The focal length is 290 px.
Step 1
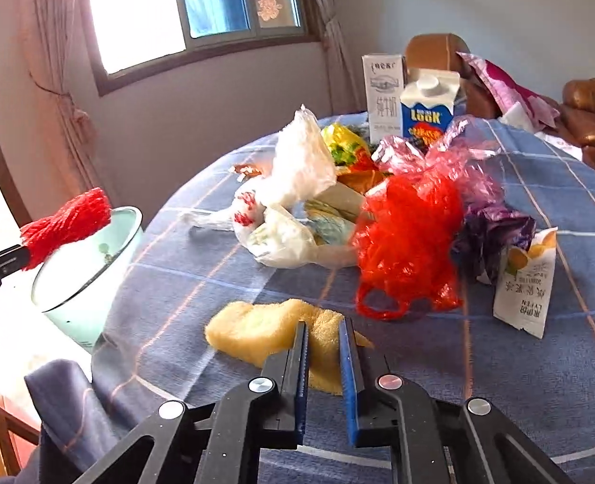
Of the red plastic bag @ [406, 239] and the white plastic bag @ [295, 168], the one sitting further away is the white plastic bag.
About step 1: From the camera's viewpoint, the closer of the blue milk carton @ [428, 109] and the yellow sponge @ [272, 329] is the yellow sponge.
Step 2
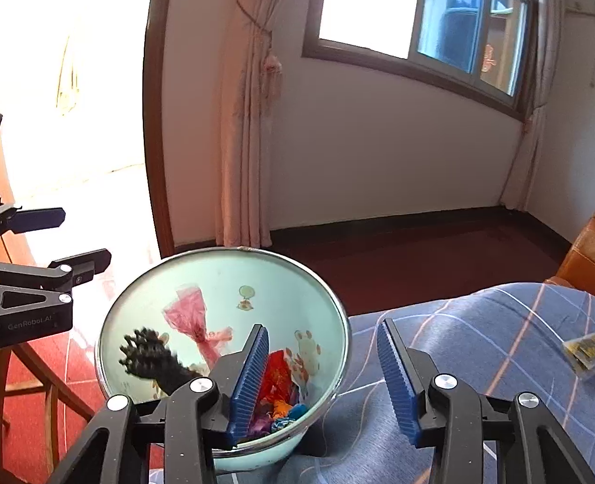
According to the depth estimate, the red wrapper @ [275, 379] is 31.2 cm from the camera.
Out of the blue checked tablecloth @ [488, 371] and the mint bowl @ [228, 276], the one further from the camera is the mint bowl.
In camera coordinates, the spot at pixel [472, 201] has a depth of 181.5 cm.
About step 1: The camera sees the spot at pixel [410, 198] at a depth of 11.8 cm.
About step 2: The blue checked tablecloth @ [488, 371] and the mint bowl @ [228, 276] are 27.9 cm apart.
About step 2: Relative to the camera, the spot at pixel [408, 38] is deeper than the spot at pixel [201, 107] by 19.2 cm.
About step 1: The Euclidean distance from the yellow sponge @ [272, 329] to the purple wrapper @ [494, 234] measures 12.9 cm.
